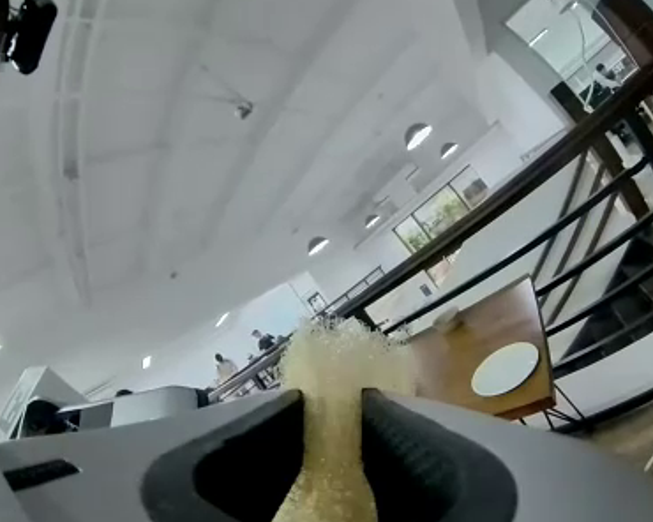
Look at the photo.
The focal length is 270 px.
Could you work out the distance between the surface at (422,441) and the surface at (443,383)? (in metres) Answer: 0.70
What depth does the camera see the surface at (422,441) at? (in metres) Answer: 0.07
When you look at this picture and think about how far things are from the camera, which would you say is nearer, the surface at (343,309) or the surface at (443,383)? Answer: surface at (443,383)
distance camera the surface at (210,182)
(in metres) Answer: 3.80
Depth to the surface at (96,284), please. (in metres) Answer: 3.59
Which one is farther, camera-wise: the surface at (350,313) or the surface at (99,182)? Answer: surface at (99,182)
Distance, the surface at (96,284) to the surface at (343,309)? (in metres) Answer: 4.41
